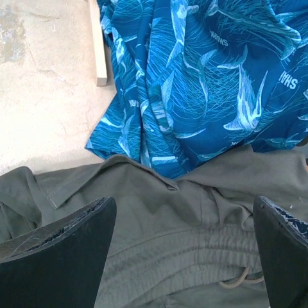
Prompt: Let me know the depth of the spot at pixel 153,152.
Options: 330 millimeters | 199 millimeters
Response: 330 millimeters

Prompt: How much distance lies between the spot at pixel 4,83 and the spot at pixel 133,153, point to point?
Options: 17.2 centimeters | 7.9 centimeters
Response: 17.2 centimeters

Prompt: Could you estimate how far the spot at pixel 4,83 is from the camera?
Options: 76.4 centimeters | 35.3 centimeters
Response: 35.3 centimeters

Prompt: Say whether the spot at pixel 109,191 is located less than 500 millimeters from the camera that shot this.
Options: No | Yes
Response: Yes

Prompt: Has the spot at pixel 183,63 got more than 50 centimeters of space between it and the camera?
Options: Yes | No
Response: No

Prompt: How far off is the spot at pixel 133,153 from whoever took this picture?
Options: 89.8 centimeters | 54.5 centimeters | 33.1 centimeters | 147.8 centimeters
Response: 33.1 centimeters

